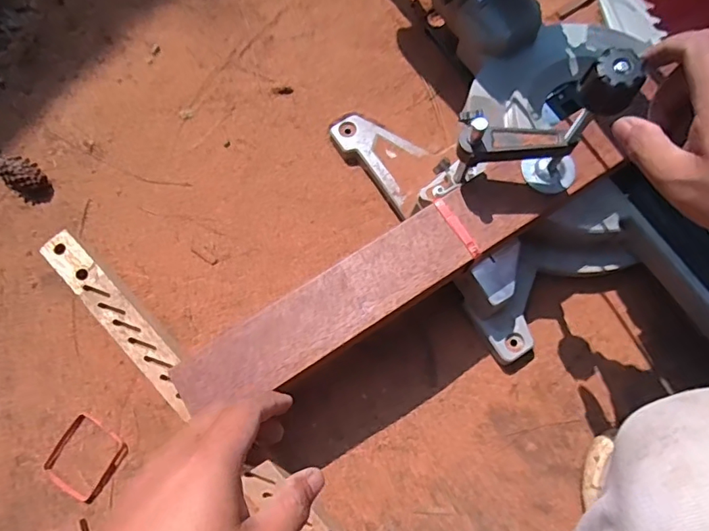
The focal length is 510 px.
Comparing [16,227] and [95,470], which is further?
[16,227]

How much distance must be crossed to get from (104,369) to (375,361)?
11.86 inches

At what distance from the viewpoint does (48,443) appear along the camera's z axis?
1.794 ft

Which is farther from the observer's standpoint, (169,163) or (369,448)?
(169,163)

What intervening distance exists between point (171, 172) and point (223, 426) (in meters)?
0.450

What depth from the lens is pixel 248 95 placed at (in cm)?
65.3

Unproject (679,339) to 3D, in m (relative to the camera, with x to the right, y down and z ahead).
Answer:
(0.348, 0.079, 0.546)

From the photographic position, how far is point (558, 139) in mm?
425

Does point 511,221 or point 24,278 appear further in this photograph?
point 24,278

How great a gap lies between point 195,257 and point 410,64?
36.6cm

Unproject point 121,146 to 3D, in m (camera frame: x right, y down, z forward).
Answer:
(-0.294, -0.150, 0.642)

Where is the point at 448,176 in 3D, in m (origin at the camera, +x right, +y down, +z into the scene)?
(0.097, -0.092, 0.525)

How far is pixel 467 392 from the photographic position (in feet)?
1.868

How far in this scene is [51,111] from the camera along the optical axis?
65.3 centimetres

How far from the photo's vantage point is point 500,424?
56.1cm

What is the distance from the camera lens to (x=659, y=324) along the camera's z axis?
21.98 inches

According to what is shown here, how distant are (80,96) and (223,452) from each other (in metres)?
0.591

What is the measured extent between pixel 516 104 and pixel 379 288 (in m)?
0.265

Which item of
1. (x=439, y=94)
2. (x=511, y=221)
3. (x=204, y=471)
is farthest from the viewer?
(x=439, y=94)

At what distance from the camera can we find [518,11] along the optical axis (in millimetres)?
565

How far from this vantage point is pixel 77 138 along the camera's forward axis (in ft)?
2.107

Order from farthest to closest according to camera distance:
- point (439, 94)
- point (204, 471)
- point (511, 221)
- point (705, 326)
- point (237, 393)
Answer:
1. point (439, 94)
2. point (705, 326)
3. point (511, 221)
4. point (237, 393)
5. point (204, 471)

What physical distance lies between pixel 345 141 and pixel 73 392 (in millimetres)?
420
